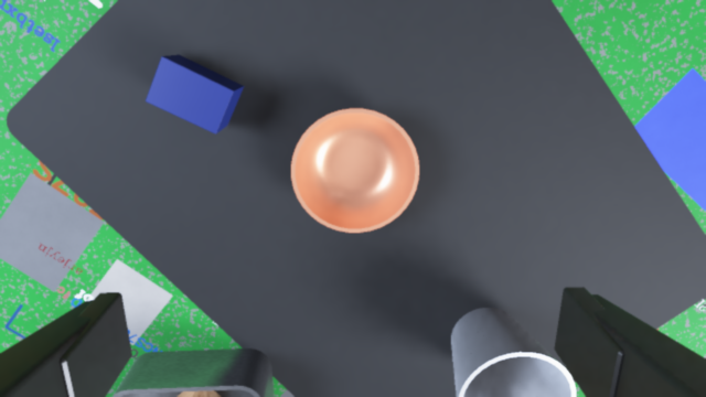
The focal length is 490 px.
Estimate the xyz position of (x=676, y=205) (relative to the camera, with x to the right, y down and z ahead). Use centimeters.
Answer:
(27.3, 0.6, 41.5)

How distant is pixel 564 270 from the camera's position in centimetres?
43.1

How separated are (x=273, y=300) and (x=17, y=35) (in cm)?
28.3

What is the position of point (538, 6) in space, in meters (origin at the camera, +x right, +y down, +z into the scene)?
(0.137, -0.142, 0.363)

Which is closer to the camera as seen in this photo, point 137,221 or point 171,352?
point 137,221

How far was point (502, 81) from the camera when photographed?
0.379m

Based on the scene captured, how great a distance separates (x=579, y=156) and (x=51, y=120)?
1.375 ft

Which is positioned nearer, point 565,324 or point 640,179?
point 565,324

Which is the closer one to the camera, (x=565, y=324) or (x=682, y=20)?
(x=565, y=324)

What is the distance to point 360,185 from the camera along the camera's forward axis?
398 millimetres

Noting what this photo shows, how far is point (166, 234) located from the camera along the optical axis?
1.351ft

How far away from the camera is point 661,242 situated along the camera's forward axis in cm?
42.5

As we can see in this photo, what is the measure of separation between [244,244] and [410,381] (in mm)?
204

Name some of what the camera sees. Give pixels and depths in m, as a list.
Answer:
- block [194,93]: 0.339 m
- cup [507,376]: 0.438 m
- bowl [354,170]: 0.394 m

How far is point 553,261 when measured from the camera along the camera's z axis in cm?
42.8

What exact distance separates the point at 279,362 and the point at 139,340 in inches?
5.02

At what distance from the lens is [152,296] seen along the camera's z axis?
430mm

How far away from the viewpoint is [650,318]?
0.448 m
